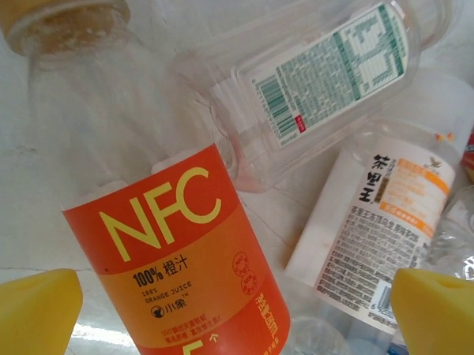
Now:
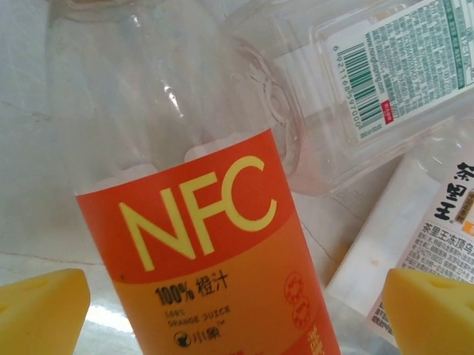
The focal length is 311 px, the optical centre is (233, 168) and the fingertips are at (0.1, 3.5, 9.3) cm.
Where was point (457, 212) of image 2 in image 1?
[375, 195]
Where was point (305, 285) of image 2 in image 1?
[250, 261]
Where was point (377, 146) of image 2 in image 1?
[295, 150]
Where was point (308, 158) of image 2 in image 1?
[245, 164]
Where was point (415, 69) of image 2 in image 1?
[319, 89]
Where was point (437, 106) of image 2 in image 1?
[340, 115]
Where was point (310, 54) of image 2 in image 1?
[234, 88]
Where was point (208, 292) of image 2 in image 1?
[173, 273]
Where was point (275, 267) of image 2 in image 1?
[224, 249]
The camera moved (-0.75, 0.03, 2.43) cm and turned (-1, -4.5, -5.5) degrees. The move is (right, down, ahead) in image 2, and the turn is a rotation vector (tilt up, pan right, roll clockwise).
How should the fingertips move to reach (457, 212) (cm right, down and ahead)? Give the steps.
Match in image 1: (375, 195)
Lens distortion: small
Without the rotation = (375, 195) rotated by (1, 4.5, 5.5) degrees = (402, 206)
Shift in x = 402 − 457 = -55 px
Pixels from centre = 402 − 233 = 169 px
Depth = (focal length × move right − pixels from centre × move ahead) / shift = (311 × (-0.75) − 169 × 2.43) / (-55) = (-233.25 − 410.67) / (-55) = -643.92 / (-55) = 11.7 cm
Right of the camera ≈ 8.6 cm
Down from the camera ≈ 1.7 cm
Offset = (right, down, depth) − fingertips = (8.6, 1.7, 11.7) − (0.1, 3.5, 9.3) = (8.5, -1.8, 2.4) cm
Between the fingers? no
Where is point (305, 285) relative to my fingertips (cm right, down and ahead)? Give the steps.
Match in image 1: (250, 261)
Lens distortion: small
Without the rotation = (250, 261) rotated by (1, 4.5, 5.5) degrees = (266, 258)
Shift in x = 266 − 305 = -39 px
Pixels from centre = 266 − 233 = 33 px
Depth = (focal length × move right − pixels from centre × move ahead) / shift = (311 × (-0.75) − 33 × 2.43) / (-39) = (-233.25 − 80.19) / (-39) = -313.44 / (-39) = 8.0 cm
Right of the camera = (x − centre x) × depth / focal length = (305 − 233) × 8.0 / 311 = 1.9 cm
Down from the camera = (y − centre y) × depth / focal length = (285 − 168) × 8.0 / 311 = 3.0 cm
Offset = (right, down, depth) − fingertips = (1.9, 3.0, 8.0) − (0.1, 3.5, 9.3) = (1.8, -0.5, -1.3) cm
Between the fingers? yes
